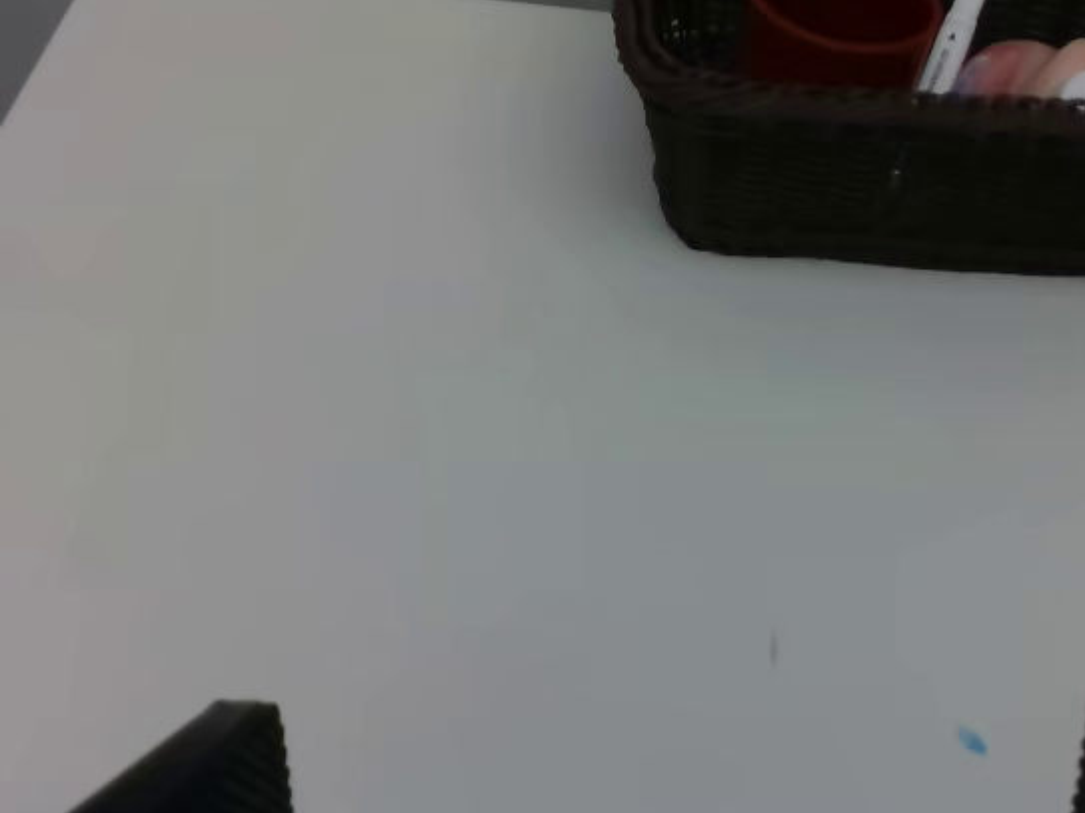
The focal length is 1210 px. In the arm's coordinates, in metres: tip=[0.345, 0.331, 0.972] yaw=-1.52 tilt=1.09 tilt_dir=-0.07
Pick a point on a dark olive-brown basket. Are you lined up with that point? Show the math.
Dark olive-brown basket: at (938, 180)
Where the gripper would land if it went straight down: below the picture
Offset right in the picture ≈ 0.162 m
Offset up in the picture ≈ 0.342 m
Picture right, in the arm's axes = (cos(yaw), sin(yaw)) = (cos(-1.52), sin(-1.52)) = (0.051, -0.999)
Picture up, in the arm's axes = (-sin(yaw), cos(yaw)) = (0.999, 0.051)
Move = offset right * picture right + offset up * picture up = 0.162 * (0.051, -0.999) + 0.342 * (0.999, 0.051) = (0.350, -0.144) m
Goal = tip + move = (0.345, 0.331) + (0.350, -0.144) = (0.695, 0.187) m
Length of the move = sqrt(0.350^2 + (-0.144)^2) = 0.378 m
Lined up (within 0.02 m)? 0.378 >= 0.02, so no
